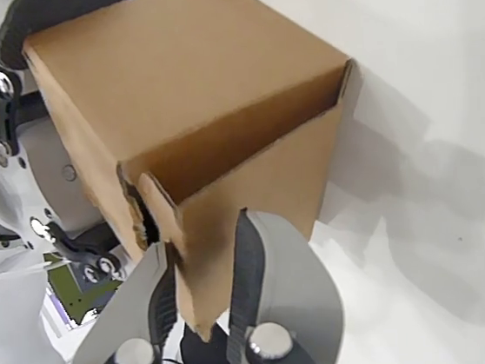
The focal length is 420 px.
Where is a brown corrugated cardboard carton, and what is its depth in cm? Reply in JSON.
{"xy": [189, 102], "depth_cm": 11.9}
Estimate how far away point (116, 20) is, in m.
0.146
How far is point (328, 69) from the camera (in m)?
0.127
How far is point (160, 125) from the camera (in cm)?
11.4
